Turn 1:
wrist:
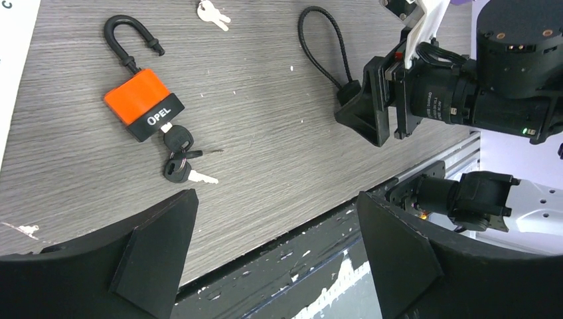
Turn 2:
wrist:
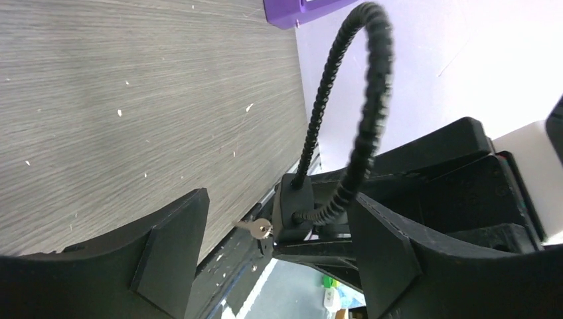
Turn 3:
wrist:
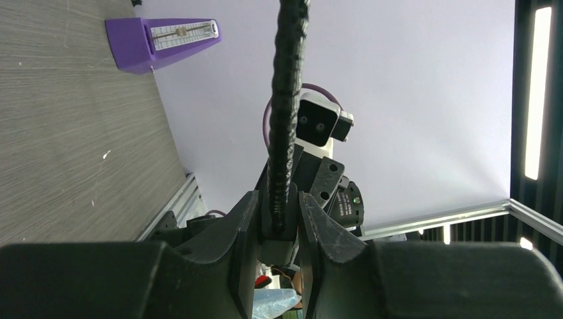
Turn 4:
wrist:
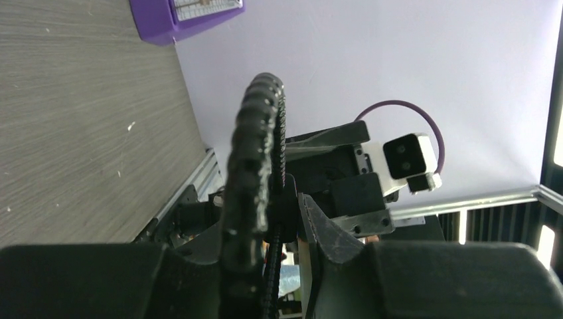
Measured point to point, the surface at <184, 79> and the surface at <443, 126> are 715mm apart.
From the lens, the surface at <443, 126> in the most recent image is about 793mm away.
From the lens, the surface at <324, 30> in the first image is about 355mm away.
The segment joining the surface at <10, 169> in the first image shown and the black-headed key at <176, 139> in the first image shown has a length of 110mm.
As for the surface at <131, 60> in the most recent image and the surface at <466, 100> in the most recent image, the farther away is the surface at <466, 100> in the most recent image.
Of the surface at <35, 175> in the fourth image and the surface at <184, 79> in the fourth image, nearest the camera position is the surface at <35, 175> in the fourth image.
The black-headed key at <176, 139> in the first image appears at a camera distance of 242mm.
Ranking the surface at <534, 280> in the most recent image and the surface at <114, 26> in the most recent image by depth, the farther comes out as the surface at <114, 26> in the most recent image.
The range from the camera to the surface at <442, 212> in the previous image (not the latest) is 896mm.
